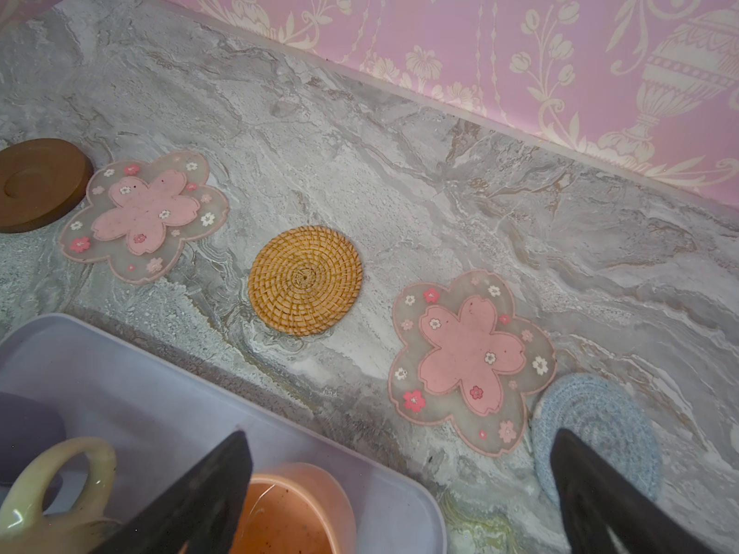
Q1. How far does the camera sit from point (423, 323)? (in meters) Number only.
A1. 0.290

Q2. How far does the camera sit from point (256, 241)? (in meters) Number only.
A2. 0.332

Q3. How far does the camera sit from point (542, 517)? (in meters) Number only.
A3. 0.228

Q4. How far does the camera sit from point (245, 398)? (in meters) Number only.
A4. 0.272

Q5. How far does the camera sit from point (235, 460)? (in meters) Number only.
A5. 0.094

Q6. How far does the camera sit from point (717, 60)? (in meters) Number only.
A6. 0.263

